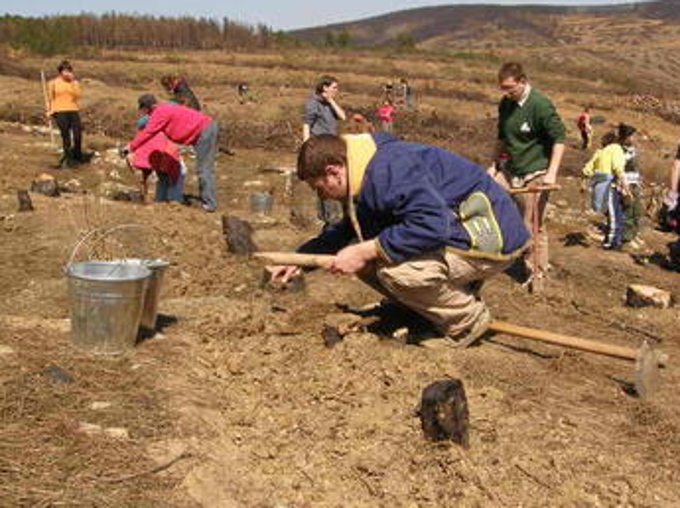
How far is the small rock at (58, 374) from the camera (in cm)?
388.7
